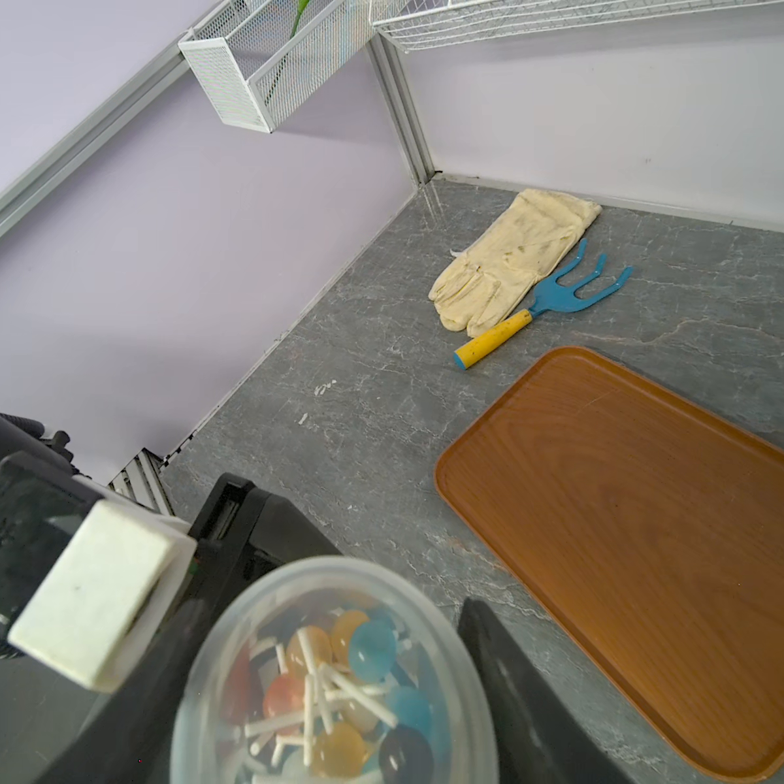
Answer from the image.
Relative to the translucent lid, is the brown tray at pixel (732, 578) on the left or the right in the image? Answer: right
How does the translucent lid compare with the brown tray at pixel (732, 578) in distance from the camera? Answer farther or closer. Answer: closer
